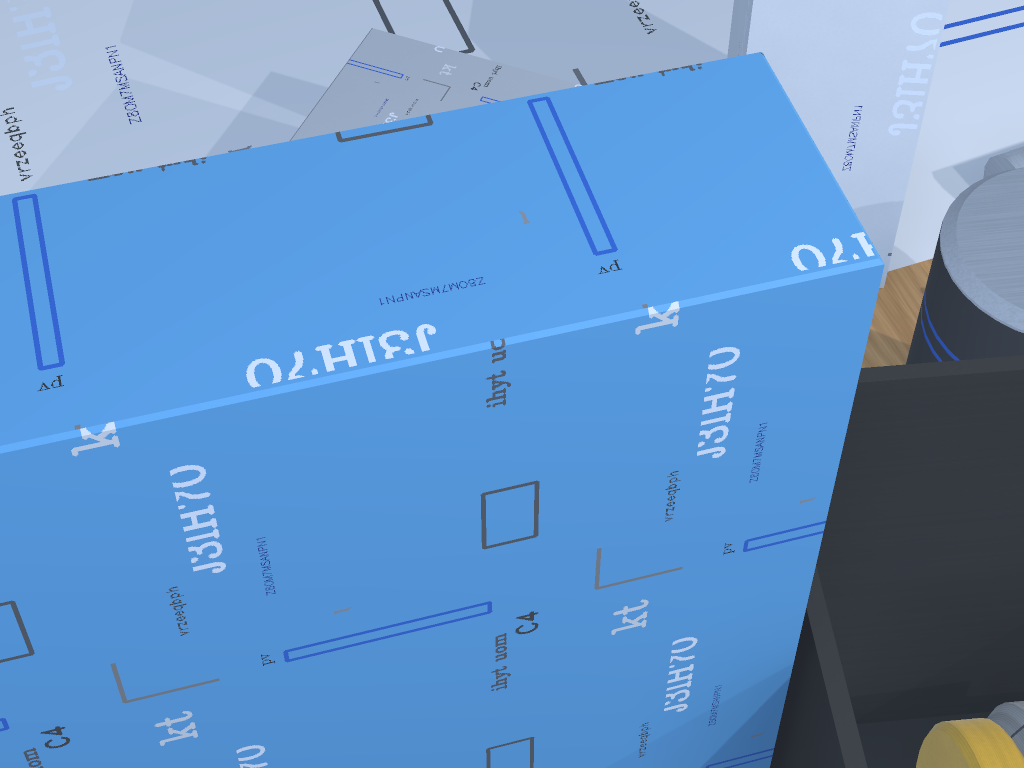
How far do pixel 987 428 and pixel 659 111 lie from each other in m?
0.175

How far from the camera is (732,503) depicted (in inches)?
13.01

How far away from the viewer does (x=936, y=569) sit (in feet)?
1.627

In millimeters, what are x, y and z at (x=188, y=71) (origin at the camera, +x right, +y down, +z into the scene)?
(-136, -132, 762)

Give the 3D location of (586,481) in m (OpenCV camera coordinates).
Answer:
(0.013, 0.017, 0.312)

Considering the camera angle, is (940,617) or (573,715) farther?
(940,617)

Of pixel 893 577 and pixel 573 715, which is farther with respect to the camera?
pixel 893 577

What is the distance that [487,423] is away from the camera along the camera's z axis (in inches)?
11.51

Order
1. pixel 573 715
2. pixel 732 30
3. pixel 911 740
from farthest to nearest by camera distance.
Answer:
pixel 732 30 → pixel 911 740 → pixel 573 715

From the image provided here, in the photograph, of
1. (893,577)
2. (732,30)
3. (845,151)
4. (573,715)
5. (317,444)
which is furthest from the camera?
(732,30)

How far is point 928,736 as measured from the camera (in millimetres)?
497

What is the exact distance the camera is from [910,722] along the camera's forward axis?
0.559m

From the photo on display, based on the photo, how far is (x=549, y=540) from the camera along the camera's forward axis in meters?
0.323

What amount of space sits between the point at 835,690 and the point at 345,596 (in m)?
0.115

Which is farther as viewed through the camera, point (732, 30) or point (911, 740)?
point (732, 30)

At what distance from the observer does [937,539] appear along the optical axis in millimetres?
485

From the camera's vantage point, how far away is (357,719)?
1.151 feet

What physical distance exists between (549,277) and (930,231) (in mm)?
444

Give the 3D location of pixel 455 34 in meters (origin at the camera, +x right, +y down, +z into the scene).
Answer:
(-0.024, -0.150, 0.777)

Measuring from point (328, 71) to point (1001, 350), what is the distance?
33.9 cm

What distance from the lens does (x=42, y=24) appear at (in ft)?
2.564

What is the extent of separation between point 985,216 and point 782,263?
0.281 metres

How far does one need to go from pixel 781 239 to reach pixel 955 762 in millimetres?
230
